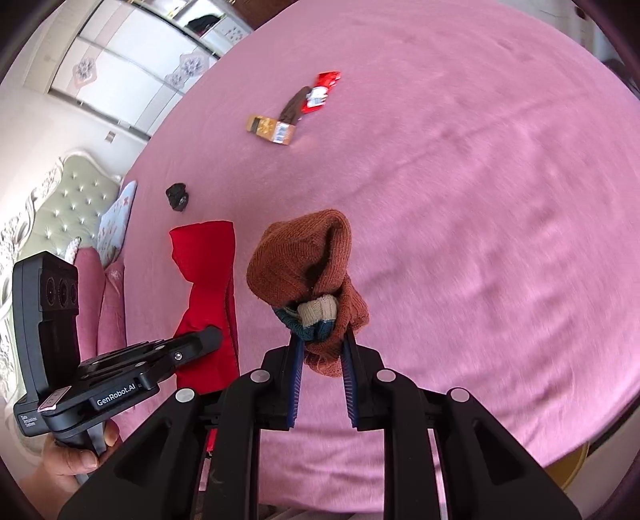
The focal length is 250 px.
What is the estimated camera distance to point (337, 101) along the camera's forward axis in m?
0.330

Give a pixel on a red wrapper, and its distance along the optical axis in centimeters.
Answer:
[322, 92], 32.8 centimeters

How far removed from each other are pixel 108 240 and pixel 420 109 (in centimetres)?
142.1

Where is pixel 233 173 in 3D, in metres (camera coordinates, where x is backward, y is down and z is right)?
(-0.436, -0.189, -0.167)

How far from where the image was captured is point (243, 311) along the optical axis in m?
0.335

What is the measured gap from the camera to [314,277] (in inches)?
4.14

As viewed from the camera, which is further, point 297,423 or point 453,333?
point 297,423

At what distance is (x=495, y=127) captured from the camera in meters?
0.190

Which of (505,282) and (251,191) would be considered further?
(251,191)

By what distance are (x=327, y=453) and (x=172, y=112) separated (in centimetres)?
174.5

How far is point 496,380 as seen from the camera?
153mm

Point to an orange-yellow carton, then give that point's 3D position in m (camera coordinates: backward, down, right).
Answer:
[272,129], at (-0.336, -0.220, -0.072)

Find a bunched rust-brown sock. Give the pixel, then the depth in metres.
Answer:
[303,260], 0.099 metres

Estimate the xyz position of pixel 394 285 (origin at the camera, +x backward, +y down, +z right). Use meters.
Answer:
(-0.229, 0.015, 0.073)

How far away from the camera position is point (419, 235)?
225mm

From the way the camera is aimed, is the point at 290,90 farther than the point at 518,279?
Yes

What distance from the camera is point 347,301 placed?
10.8 centimetres

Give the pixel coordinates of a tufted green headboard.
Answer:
(67,199)

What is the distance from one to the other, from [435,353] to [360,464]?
139mm

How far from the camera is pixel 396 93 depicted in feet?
0.894

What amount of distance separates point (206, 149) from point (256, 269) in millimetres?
618
